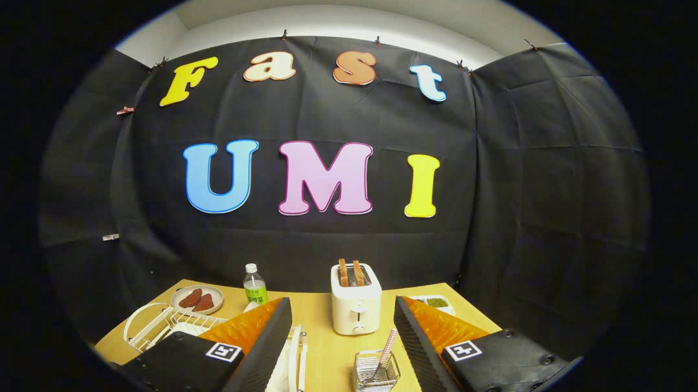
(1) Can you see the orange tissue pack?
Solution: no
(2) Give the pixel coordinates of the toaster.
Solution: (355, 307)
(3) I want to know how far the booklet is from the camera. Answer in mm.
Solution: booklet not found
